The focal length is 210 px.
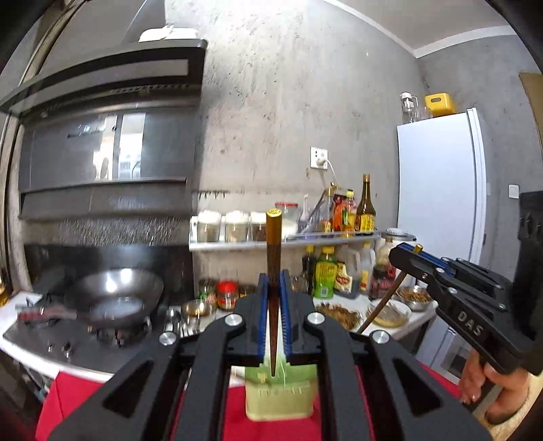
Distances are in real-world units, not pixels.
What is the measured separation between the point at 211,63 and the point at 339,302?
1.173 meters

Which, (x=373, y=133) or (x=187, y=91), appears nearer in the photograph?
(x=187, y=91)

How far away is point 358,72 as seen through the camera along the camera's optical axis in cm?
87.3

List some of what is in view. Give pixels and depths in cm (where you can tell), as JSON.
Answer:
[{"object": "white fridge", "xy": [441, 190], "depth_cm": 77.2}, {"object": "range hood", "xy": [105, 136], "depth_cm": 51.6}, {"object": "red cloth", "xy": [75, 400]}, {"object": "wok", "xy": [114, 297], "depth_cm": 57.2}, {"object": "green utensil holder", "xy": [280, 397], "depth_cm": 28.5}, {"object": "dark brown chopstick", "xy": [273, 251]}]

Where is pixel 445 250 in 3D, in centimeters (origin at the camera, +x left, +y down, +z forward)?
(-85.6, 10.6, 75.6)

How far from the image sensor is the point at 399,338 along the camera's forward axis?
598 millimetres

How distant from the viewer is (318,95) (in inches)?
32.22

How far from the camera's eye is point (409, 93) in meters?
0.926

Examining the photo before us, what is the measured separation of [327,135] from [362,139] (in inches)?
9.03

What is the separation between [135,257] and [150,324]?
0.271 metres

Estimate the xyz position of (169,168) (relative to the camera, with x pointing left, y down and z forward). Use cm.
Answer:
(34.6, -20.3, 63.0)

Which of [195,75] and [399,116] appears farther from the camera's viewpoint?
[399,116]

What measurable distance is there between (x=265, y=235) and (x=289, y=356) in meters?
0.659

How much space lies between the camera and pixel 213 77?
66.3cm

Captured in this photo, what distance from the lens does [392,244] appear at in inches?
31.75

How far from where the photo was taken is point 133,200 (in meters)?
0.619

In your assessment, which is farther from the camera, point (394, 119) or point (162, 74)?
point (394, 119)

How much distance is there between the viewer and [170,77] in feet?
1.509
